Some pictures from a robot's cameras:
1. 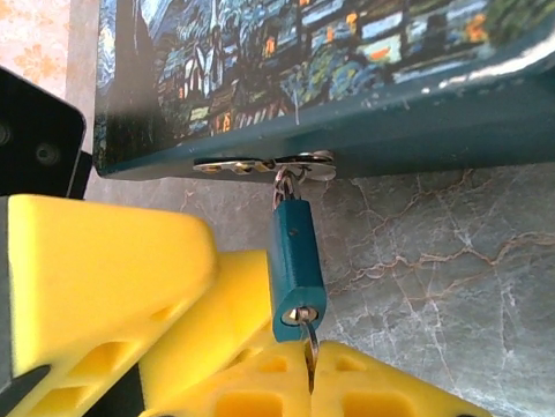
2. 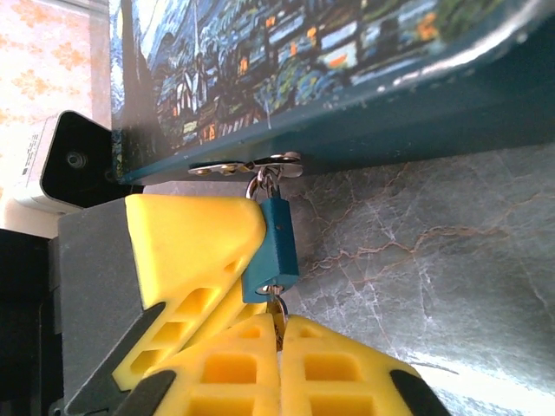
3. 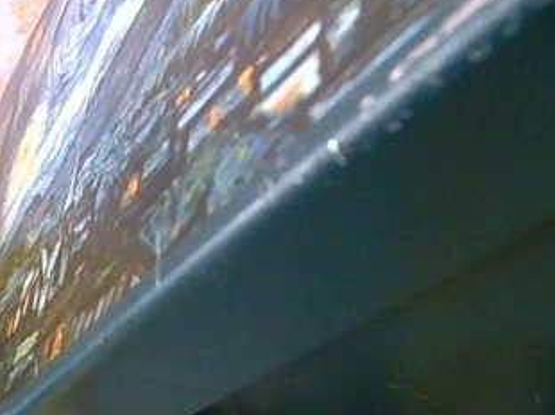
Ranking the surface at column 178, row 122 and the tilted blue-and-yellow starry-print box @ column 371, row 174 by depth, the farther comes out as the surface at column 178, row 122.
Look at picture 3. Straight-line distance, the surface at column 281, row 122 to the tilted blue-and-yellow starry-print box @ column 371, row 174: 0.009 m.
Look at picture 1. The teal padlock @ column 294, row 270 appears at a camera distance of 0.096 m.
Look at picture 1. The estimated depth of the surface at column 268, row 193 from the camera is 0.209 m.
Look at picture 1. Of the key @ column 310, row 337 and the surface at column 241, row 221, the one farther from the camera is the surface at column 241, row 221.
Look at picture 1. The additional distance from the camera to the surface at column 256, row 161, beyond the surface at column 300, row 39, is 0.032 m.
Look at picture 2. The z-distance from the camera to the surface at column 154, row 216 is 0.093 m.
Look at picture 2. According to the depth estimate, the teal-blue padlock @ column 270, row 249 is 0.099 m from the camera.
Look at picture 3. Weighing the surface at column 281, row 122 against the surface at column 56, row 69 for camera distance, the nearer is the surface at column 281, row 122.
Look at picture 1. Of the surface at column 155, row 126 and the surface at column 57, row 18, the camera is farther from the surface at column 57, row 18.
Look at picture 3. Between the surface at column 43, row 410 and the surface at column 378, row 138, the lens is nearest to the surface at column 378, row 138.
